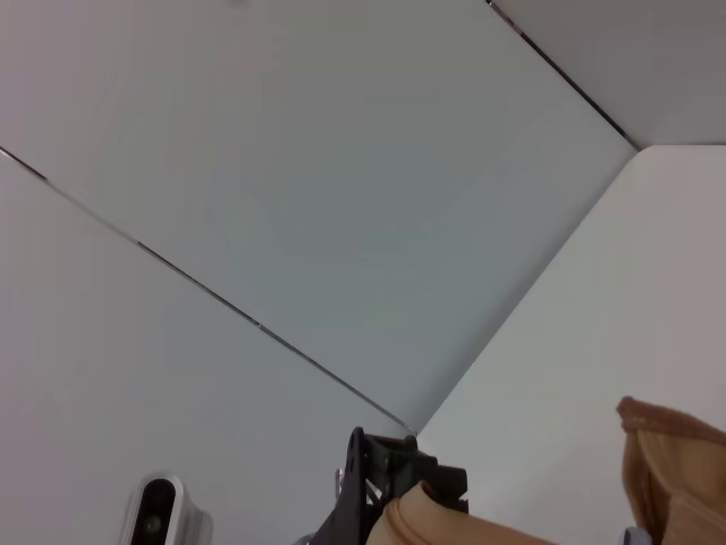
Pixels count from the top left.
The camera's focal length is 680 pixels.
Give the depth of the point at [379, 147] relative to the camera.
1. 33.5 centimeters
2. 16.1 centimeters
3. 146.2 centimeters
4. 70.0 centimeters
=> 4
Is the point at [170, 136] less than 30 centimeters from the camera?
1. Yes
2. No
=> 2
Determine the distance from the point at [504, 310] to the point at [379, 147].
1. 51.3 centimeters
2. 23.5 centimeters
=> 2
